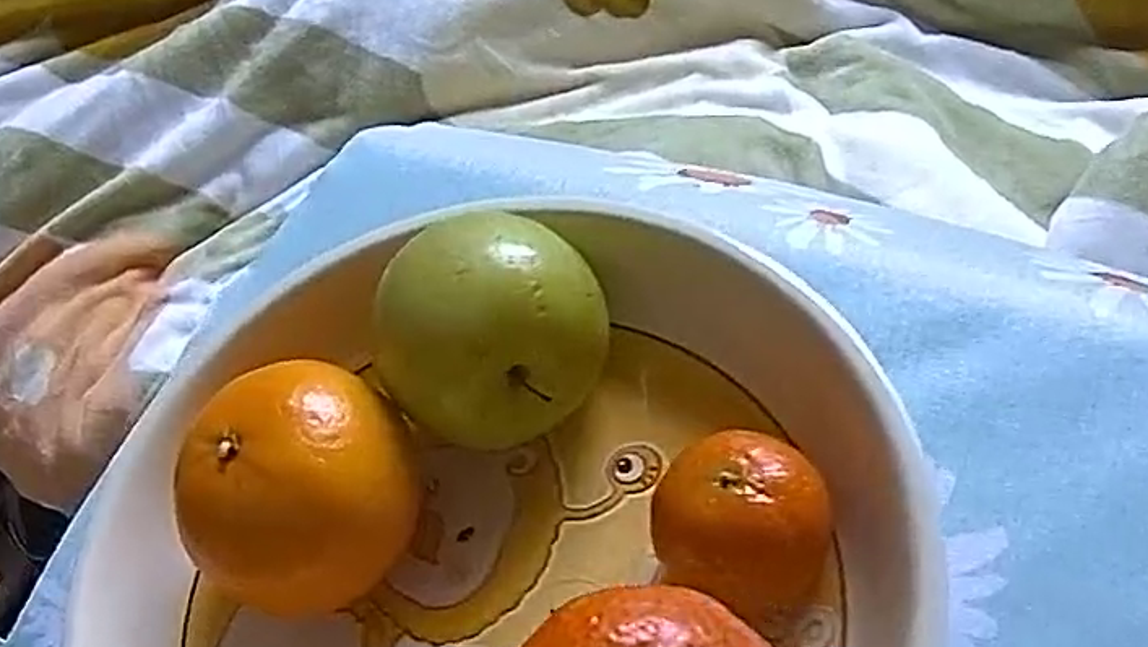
Is it false or true that the tangerine @ (296, 470) lies on the side of the green apple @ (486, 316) opposite the left?
[1] false
[2] true
1
If x-coordinates increased from the right edge toward the left edge, would the tangerine @ (296, 470) have a higher x-coordinate than the green apple?
[1] no
[2] yes
2
Which of the tangerine @ (296, 470) or the green apple would a wiper moving downward from the image's top border reach sooner?
[1] the green apple
[2] the tangerine
1
